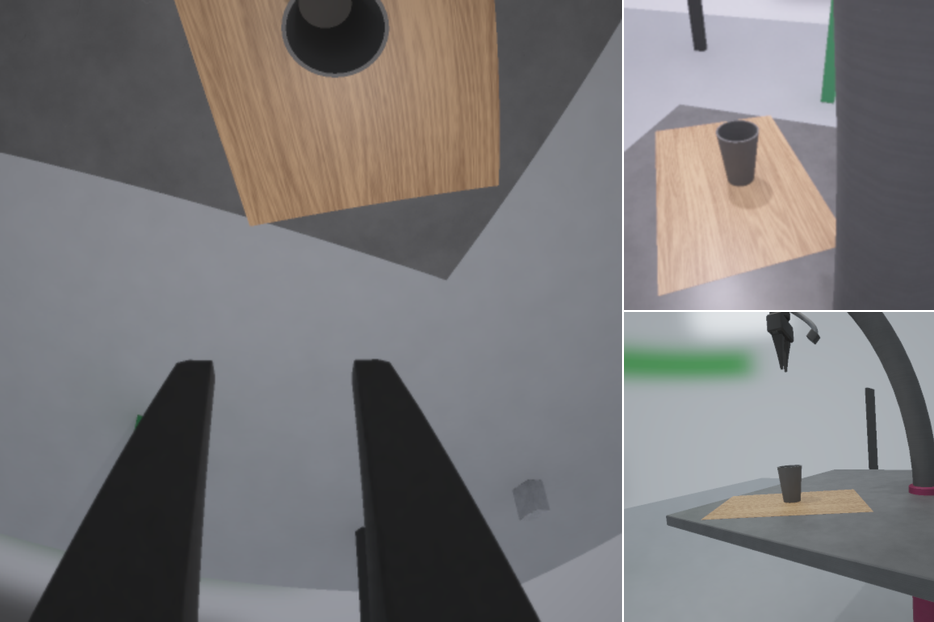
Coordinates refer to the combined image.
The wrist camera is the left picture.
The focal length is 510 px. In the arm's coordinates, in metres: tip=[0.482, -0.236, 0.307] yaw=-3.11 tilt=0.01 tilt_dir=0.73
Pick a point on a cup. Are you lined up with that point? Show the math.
Cup: pixel (334, 35)
Spot straight below the gripper: (284, 34)
Offset right in the image ~ 0.040 m
Offset up in the image ~ -0.019 m
Image right, in the arm's axes = (cos(yaw), sin(yaw)) = (cos(-3.11), sin(-3.11)) = (-1.000, -0.032)
Image up, in the arm's axes = (-sin(yaw), cos(yaw)) = (0.032, -1.000)
Move = offset right * image right + offset up * image up = 0.040 * (-1.000, -0.032) + (-0.019) * (0.032, -1.000) = (-0.041, 0.018) m
Target = tip + move = (0.482, -0.236) + (-0.041, 0.018) = (0.441, -0.218) m
Distance to move = sqrt((-0.041)**2 + 0.018**2) = 0.045 m
Lined up (within 0.02 m)? 0.045 >= 0.02, so no
